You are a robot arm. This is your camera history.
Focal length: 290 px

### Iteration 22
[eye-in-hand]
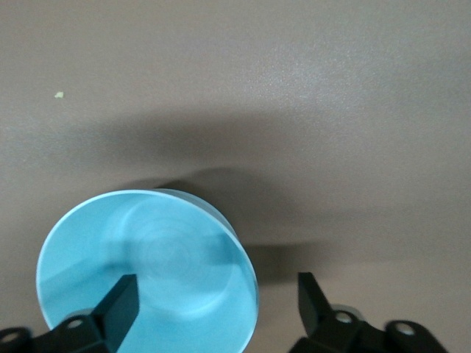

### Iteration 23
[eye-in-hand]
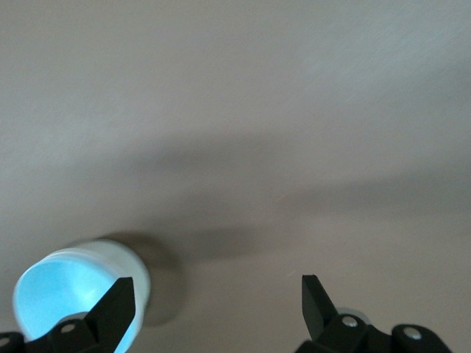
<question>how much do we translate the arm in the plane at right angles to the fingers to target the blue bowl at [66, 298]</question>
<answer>Translate 6.3 in left and 2.9 in down.</answer>
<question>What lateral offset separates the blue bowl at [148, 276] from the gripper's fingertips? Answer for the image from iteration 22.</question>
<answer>It comes to 2.0 in left.</answer>
